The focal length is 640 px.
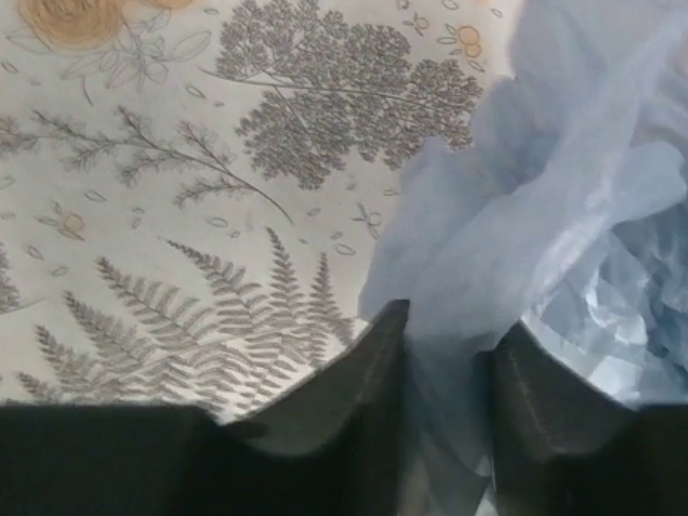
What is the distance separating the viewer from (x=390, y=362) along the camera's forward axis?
105mm

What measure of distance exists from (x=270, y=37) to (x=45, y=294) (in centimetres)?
14.8

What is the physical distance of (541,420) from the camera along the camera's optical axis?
0.075 metres

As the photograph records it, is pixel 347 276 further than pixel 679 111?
Yes

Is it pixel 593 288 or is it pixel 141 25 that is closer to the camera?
pixel 593 288

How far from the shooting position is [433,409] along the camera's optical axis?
121 millimetres

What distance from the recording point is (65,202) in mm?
295

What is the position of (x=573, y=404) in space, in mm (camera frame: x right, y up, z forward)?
(30, -19, 81)

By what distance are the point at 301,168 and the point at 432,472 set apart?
0.675ft

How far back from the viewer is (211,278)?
0.306 m

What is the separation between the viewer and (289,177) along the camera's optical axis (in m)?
0.307

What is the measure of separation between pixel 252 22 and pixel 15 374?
183 mm

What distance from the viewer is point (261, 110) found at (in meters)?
0.303

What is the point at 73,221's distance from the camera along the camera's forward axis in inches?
11.65

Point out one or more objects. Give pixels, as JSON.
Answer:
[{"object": "trash bag", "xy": [659, 205]}]

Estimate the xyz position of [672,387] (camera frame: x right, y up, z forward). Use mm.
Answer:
(91, -37, 167)

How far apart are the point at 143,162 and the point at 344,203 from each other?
9.0 cm
